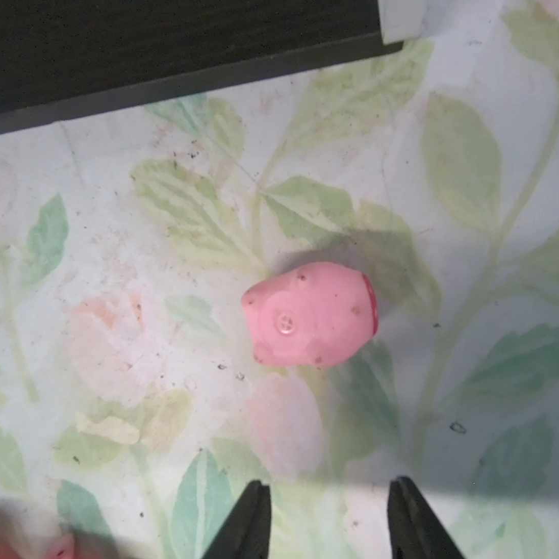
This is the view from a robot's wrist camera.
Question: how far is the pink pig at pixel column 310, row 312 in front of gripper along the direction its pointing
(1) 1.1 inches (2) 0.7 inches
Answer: (1) 1.1 inches

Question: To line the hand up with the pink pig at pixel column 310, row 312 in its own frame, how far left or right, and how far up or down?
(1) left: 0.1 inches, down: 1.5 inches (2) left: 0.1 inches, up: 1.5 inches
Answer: (2) left: 0.1 inches, up: 1.5 inches

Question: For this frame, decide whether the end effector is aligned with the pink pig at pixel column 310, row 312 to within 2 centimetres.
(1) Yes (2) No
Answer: (2) No

